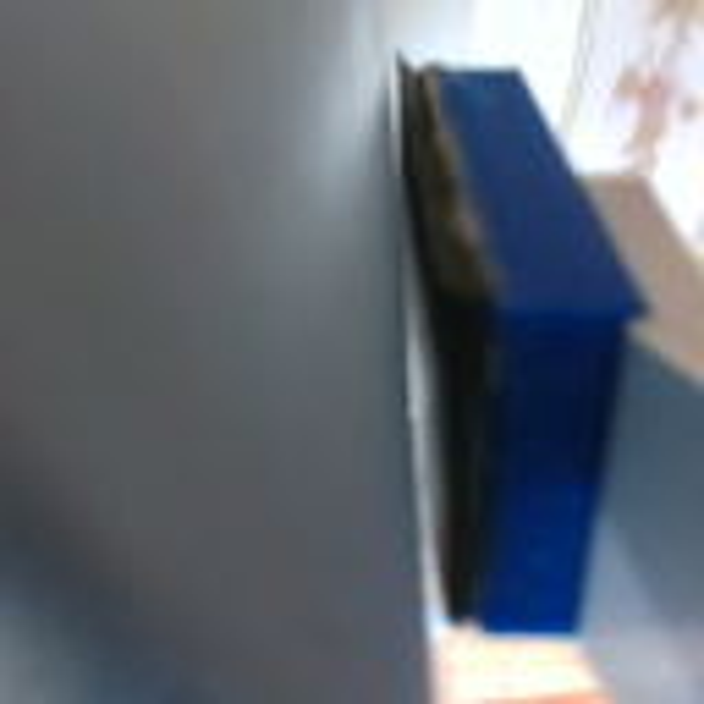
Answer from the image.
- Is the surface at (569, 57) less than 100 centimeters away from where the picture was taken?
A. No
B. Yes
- B
